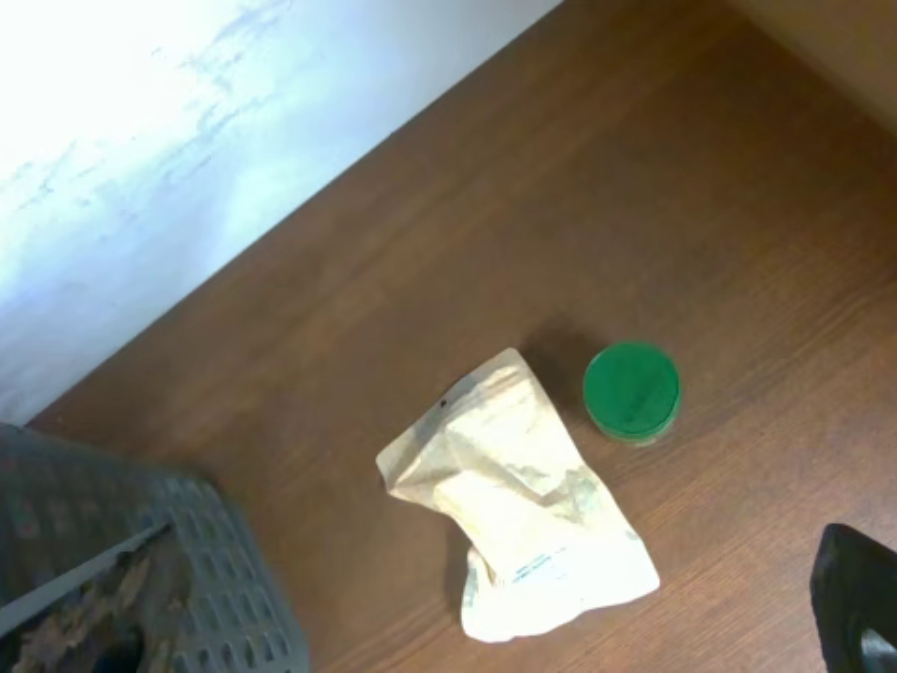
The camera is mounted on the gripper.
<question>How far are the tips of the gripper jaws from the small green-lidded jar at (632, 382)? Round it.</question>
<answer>33 centimeters</answer>
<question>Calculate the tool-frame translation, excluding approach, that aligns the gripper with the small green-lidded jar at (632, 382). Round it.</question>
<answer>right: 9 centimeters, then down: 13 centimeters</answer>
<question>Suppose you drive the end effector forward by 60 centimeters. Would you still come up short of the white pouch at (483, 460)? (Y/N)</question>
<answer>N</answer>
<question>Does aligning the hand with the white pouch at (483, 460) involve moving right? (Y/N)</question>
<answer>N</answer>
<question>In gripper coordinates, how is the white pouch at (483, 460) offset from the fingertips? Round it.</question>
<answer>left: 2 centimeters, then down: 21 centimeters, then forward: 32 centimeters</answer>
